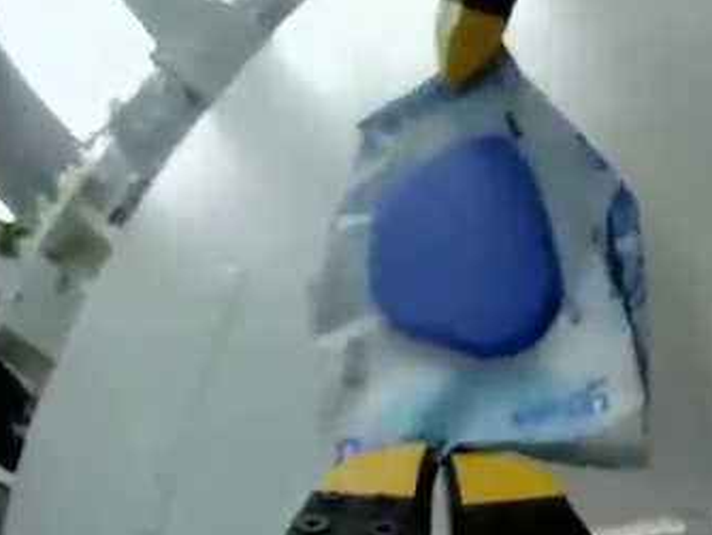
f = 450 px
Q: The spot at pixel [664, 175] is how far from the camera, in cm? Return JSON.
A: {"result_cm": 24.0}
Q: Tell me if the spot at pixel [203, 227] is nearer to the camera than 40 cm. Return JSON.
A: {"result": false}
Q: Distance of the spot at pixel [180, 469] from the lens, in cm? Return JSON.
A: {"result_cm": 35.2}
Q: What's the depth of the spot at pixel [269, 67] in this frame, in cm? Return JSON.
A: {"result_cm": 104.5}
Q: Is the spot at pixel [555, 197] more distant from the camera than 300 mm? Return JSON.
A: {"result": false}
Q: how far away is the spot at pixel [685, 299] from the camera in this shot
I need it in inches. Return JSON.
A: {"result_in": 7.5}
